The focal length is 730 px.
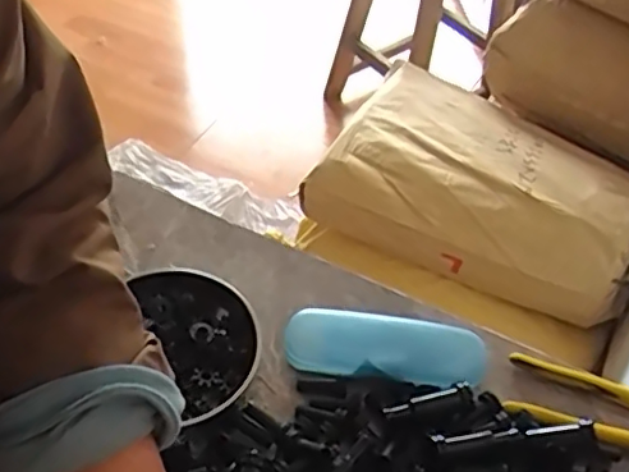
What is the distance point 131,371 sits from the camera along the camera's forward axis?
1.047 ft

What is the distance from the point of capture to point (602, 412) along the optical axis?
574 millimetres

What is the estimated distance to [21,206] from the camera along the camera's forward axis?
0.318 m

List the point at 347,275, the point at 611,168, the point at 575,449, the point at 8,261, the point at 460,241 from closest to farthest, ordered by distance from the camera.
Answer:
the point at 8,261 < the point at 575,449 < the point at 347,275 < the point at 460,241 < the point at 611,168

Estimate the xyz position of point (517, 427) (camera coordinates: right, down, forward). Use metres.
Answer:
(0.144, 0.137, 0.524)

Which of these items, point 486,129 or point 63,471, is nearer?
point 63,471

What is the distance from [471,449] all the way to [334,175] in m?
0.982

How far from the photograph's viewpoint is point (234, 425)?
517mm

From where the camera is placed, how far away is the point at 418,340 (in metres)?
0.554

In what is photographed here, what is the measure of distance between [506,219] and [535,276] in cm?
11.8

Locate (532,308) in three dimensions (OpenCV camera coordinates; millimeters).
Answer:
(431, 146, 1469)

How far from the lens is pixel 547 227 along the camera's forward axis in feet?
4.490

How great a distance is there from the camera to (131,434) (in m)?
0.318

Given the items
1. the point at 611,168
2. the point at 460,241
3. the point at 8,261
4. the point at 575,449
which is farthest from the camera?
the point at 611,168

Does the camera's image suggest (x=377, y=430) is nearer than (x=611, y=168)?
Yes

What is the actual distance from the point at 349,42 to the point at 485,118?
754 millimetres

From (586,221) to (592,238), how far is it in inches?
1.30

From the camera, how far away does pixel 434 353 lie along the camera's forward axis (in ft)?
1.803

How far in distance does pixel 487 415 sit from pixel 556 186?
0.964 metres

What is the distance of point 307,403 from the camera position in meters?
0.538

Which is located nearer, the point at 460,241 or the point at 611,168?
the point at 460,241

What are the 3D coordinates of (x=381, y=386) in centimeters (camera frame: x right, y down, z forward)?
(5.0, 11.4, 54.9)

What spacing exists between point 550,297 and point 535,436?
927mm
